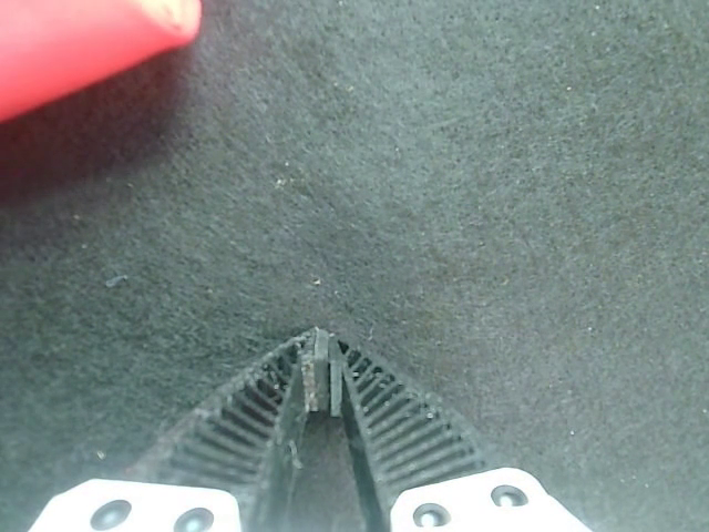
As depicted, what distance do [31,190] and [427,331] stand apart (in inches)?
3.96

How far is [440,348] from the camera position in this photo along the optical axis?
0.13 meters

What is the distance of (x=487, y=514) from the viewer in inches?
2.80

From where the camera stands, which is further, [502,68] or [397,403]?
[502,68]

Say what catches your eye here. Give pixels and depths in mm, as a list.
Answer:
- red shirt (76, 40): 98 mm

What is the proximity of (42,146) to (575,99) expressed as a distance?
0.13m

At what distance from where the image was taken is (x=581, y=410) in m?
0.14

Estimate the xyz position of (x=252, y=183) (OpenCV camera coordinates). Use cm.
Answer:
(-2.3, -1.8, 12.2)

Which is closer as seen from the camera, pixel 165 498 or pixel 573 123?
pixel 165 498

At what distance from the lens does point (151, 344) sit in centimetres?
11.9

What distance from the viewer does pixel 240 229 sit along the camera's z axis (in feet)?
0.40

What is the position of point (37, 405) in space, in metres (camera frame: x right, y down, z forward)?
(-0.073, 0.034, 0.118)

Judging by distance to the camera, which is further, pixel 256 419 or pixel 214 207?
pixel 214 207

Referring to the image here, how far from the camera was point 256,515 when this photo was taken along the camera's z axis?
2.99 inches

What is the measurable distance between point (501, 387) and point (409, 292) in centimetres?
3.7

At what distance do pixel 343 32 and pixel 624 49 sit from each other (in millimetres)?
74

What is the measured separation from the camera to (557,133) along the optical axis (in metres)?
0.13

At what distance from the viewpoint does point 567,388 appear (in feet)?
0.45
